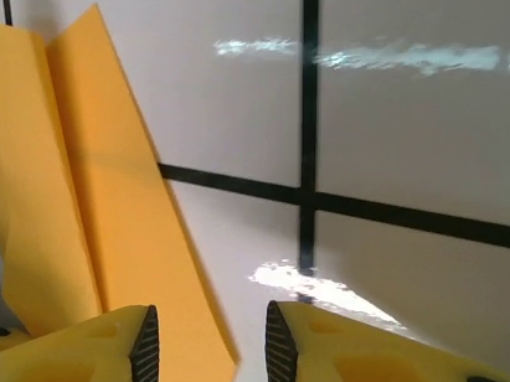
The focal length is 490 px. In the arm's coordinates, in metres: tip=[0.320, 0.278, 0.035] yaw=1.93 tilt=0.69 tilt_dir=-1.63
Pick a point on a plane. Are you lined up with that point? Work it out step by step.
Plane: at (98, 205)
Where the gripper would land if lowered straight down: (274, 281)
Gap right in the picture ≈ -0.057 m
Gap up in the picture ≈ 0.008 m
Picture right, in the arm's axes = (cos(yaw), sin(yaw)) = (cos(1.93), sin(1.93)) = (-0.352, 0.936)
Picture up, in the arm's axes = (-sin(yaw), cos(yaw)) = (-0.936, -0.352)
Move = gap right × picture right + gap up × picture up = -0.057 × (-0.352, 0.936) + 0.008 × (-0.936, -0.352) = (0.013, -0.056) m
Goal = tip + move = (0.320, 0.278) + (0.013, -0.056) = (0.333, 0.222) m
Distance to move = √(0.013² + (-0.056)²) = 0.057 m
Lined up (within 0.02 m)? 0.057 ≥ 0.02, so no
